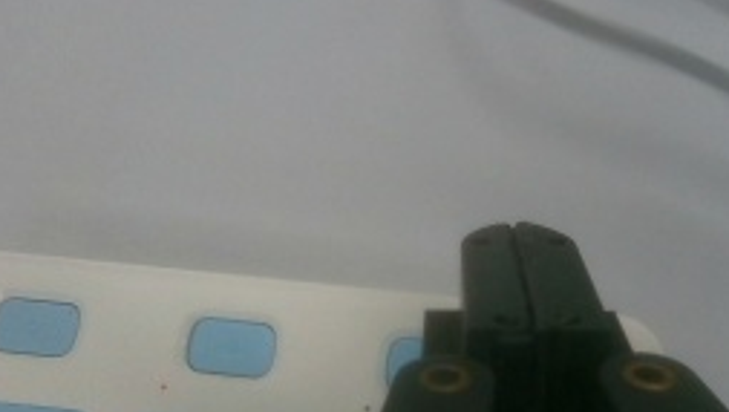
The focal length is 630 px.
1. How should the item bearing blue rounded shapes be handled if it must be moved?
Grip gently by its edge
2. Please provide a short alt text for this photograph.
A black gripper is positioned over a pale panel with blue rounded shapes.
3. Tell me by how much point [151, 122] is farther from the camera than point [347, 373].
5.7 centimetres
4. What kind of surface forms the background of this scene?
A plain grey surface
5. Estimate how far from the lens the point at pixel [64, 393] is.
13.6 centimetres
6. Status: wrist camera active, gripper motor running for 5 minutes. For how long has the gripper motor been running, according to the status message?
The gripper motor has been running for 5 minutes.
